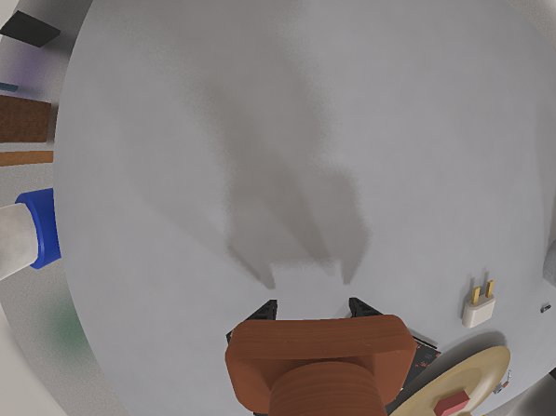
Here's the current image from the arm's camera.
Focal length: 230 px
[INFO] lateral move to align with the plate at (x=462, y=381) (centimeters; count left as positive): -22.2
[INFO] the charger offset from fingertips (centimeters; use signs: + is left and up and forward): (-16.7, -2.7, 0.3)
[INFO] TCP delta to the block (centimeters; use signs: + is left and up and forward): (-20.9, -20.9, 0.3)
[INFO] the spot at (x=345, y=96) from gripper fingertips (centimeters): 14.7
